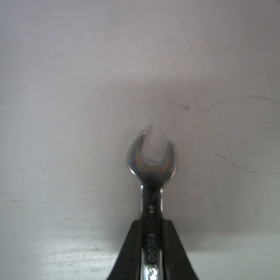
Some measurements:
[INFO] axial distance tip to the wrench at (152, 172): 10 mm.
